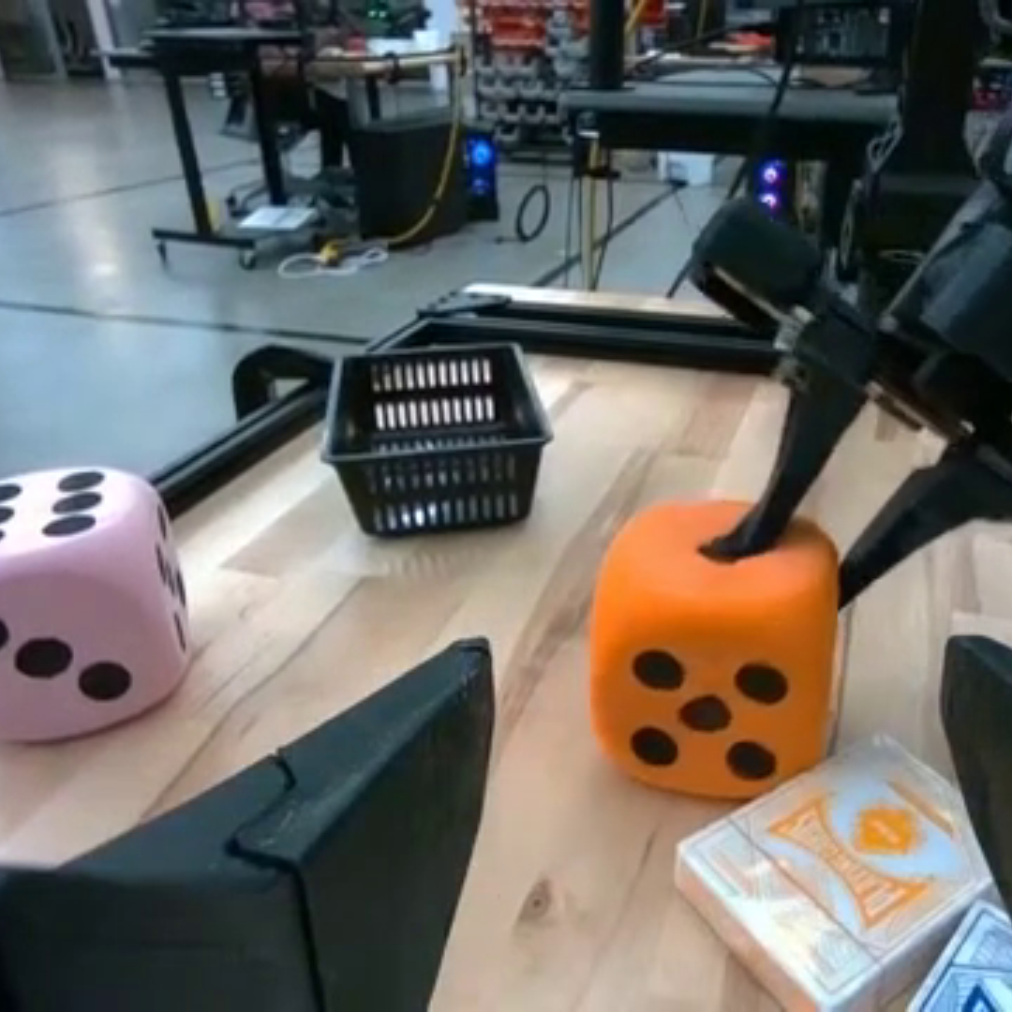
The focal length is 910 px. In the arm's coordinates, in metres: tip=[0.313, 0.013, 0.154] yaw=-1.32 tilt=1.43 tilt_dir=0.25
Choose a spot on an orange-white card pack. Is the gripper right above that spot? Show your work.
Orange-white card pack: at (833, 881)
Going straight down, the gripper lands: below the picture
Offset right in the picture: about 0.046 m
Offset up in the picture: about 0.098 m
Picture right, in the arm's axes = (cos(yaw), sin(yaw)) = (cos(-1.32), sin(-1.32)) = (0.248, -0.969)
Picture up, in the arm's axes = (-sin(yaw), cos(yaw)) = (0.969, 0.248)
Move = offset right * picture right + offset up * picture up = 0.046 * (0.248, -0.969) + 0.098 * (0.969, 0.248) = (0.106, -0.020) m
Goal = tip + move = (0.313, 0.013) + (0.106, -0.020) = (0.419, -0.007) m
Length of the move = sqrt(0.106^2 + (-0.020)^2) = 0.108 m
Lined up (within 0.02 m)? 0.108 >= 0.02, so no
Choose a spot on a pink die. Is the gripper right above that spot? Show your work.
Pink die: at (46, 588)
Going straight down, the gripper lands: below the picture
Offset right in the picture: about -0.217 m
Offset up in the picture: about 0.175 m
Picture right, in the arm's axes = (cos(yaw), sin(yaw)) = (cos(-1.32), sin(-1.32)) = (0.248, -0.969)
Picture up, in the arm's axes = (-sin(yaw), cos(yaw)) = (0.969, 0.248)
Move = offset right * picture right + offset up * picture up = -0.217 * (0.248, -0.969) + 0.175 * (0.969, 0.248) = (0.116, 0.254) m
Goal = tip + move = (0.313, 0.013) + (0.116, 0.254) = (0.429, 0.267) m
Length of the move = sqrt(0.116^2 + 0.254^2) = 0.279 m
Lined up (within 0.02 m)? 0.279 >= 0.02, so no
